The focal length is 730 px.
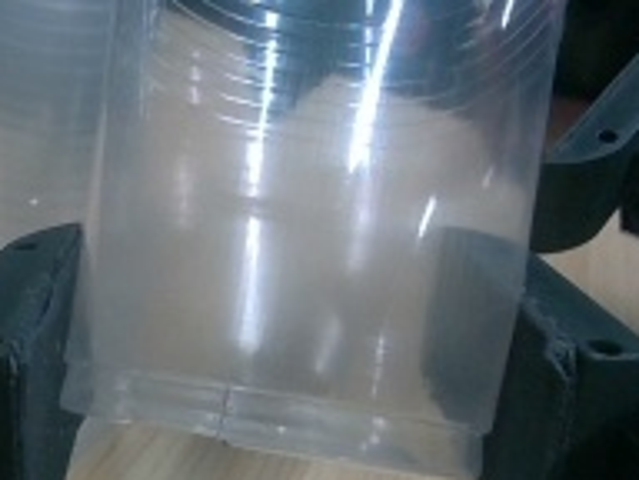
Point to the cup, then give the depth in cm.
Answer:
(304, 195), 8.3 cm

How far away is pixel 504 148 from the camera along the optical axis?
8.7 cm

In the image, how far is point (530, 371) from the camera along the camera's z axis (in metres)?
0.084

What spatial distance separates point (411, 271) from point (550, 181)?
5.5 centimetres

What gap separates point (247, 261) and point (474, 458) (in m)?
0.037

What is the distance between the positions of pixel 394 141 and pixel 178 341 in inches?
1.31

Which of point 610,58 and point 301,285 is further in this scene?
point 610,58

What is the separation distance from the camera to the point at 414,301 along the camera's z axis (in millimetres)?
85

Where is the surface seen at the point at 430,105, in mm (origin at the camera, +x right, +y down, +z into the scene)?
(12, -15, 84)

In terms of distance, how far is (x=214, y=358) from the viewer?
0.082 m

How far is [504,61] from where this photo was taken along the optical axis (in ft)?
0.282

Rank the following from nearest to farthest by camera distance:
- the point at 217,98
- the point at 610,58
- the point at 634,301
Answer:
the point at 217,98, the point at 610,58, the point at 634,301

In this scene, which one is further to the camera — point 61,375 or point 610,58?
point 610,58

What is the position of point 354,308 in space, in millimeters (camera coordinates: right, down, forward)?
(4, 8, 84)

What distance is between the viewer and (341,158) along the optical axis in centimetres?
8.3

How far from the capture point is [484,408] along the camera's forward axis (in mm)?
89

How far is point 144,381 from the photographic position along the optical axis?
0.082 meters
